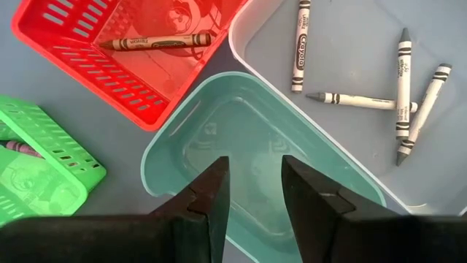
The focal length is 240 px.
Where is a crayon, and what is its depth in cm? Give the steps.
Pixel: (407, 143)
Edge pixels: (397, 165), (447, 63)
Apparent span = sqrt((447 - 397)^2 + (165 - 63)^2) = 114 px
True span: about 9.0 cm
Depth = focal length * true span / apparent span = 240 * 9.0 / 114 = 18.9 cm
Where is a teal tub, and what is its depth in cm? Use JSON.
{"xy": [234, 121], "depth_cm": 20.5}
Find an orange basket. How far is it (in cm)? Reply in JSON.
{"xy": [141, 80], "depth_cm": 20.2}
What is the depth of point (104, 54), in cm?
19.8
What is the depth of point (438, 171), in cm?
20.3
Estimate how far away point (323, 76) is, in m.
0.199
